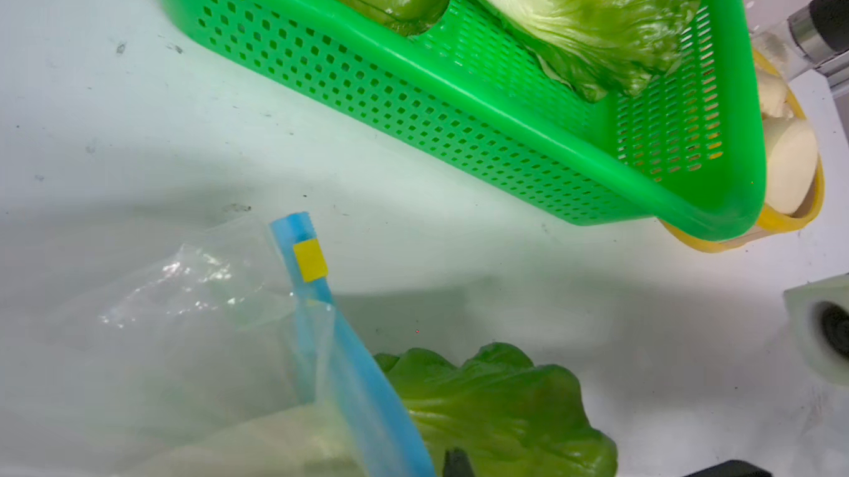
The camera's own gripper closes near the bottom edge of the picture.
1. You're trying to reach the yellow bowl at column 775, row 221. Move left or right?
Right
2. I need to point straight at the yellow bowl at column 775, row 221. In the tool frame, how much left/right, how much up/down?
Right: 26.4 centimetres, then down: 4.6 centimetres
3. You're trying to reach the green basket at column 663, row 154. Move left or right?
Right
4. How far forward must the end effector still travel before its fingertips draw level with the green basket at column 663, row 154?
22.5 centimetres
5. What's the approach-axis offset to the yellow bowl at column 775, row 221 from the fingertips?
22.0 centimetres
